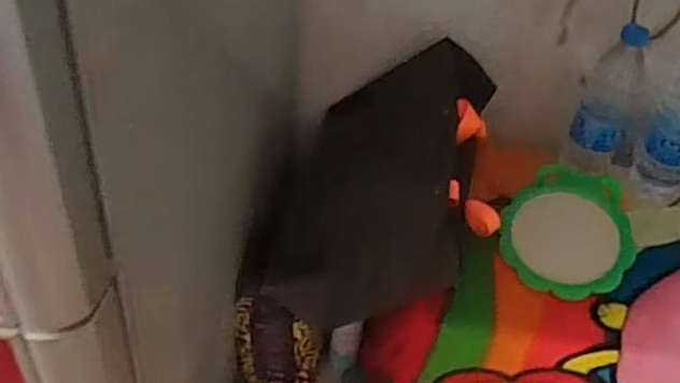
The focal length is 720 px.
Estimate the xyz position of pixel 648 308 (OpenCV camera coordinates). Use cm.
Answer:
(34.5, 13.1, 80.3)

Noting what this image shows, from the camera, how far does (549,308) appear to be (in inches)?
31.71

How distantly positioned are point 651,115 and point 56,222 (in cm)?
75.8

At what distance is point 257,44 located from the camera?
983mm

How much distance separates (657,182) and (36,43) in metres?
0.822

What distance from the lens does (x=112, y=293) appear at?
0.516 metres

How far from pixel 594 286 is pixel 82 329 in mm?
555

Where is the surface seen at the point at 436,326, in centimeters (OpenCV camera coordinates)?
(10.8, 15.2, 80.8)

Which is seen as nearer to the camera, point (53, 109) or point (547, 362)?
point (53, 109)

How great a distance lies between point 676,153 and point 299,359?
1.811 ft

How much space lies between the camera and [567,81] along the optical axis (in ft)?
3.264

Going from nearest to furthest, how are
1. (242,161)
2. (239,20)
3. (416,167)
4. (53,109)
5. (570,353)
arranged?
(53,109) → (570,353) → (416,167) → (239,20) → (242,161)

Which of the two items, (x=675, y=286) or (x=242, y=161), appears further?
(x=242, y=161)

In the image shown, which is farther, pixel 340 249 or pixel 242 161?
pixel 242 161

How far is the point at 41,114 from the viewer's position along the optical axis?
1.238 ft

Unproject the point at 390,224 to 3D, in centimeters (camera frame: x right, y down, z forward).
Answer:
(5.9, 3.8, 84.2)

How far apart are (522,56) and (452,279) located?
0.349 m

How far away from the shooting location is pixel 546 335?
79.5 cm

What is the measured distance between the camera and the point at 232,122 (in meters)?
1.045

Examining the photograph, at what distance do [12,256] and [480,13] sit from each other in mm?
682

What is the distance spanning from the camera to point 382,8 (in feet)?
3.122

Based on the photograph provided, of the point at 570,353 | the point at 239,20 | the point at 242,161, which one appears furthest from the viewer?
the point at 242,161

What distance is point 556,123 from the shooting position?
1.027 metres
